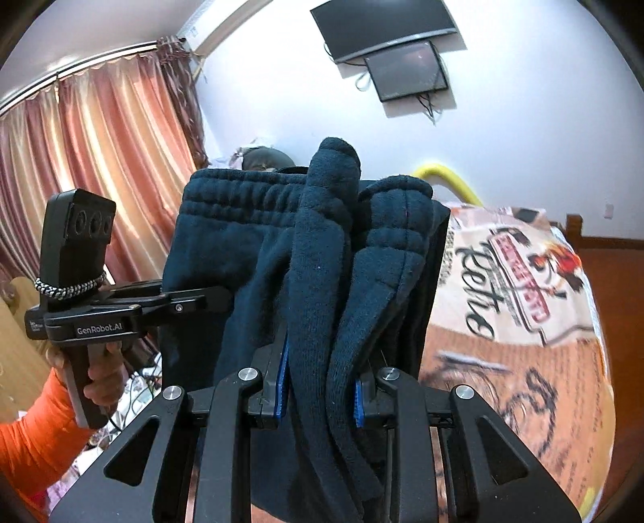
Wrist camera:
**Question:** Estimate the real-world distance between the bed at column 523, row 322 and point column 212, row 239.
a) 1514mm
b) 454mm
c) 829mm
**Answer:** b

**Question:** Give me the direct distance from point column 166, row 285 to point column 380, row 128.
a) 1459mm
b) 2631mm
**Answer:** a

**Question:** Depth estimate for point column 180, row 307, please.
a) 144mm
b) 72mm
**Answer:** a

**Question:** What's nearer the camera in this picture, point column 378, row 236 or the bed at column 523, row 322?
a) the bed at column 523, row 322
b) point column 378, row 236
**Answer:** b

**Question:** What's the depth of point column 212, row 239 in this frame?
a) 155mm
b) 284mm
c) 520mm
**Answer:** a

